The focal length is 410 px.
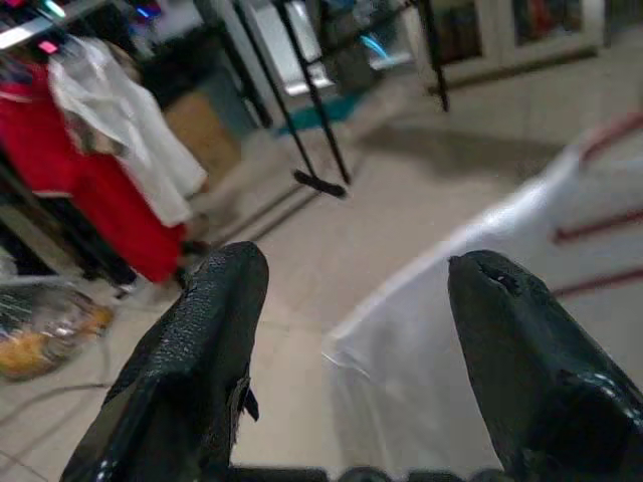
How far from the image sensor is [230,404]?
0.223 ft

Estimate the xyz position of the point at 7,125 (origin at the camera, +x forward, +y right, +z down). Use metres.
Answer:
(1.020, -0.796, -0.288)

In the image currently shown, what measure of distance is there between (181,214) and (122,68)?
1.547 feet

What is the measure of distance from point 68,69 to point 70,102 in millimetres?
120

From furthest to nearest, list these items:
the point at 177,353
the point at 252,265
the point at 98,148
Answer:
the point at 98,148 → the point at 252,265 → the point at 177,353

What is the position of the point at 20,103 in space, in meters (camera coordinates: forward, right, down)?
(1.028, -0.770, -0.343)

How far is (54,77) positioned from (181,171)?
44.0 centimetres

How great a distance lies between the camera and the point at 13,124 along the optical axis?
1022 mm

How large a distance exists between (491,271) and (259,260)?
0.050 meters

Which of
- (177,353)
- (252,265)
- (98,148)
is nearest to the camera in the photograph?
(177,353)

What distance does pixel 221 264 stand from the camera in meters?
0.081

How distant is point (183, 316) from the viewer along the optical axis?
6.5 cm

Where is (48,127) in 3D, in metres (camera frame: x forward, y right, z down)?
(1.059, -0.720, -0.294)

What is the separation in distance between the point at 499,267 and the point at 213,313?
55mm

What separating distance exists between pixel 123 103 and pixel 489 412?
4.455 ft

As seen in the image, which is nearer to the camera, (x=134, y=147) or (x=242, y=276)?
(x=242, y=276)

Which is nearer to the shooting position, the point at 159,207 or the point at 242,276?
the point at 242,276

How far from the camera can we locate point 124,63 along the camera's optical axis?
1259 mm

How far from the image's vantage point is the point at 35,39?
3.715 feet

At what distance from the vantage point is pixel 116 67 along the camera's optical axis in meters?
1.212

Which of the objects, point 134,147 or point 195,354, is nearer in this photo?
point 195,354

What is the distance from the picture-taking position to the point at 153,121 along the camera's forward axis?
4.224 feet

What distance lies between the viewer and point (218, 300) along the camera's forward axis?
69 mm
